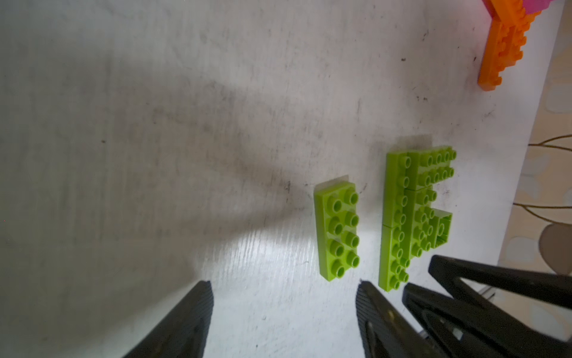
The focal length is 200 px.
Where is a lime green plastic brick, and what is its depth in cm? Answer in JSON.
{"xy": [336, 199], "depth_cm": 12.9}
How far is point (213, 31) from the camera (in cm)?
9.0
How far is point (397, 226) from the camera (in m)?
0.185
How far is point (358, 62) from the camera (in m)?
0.138
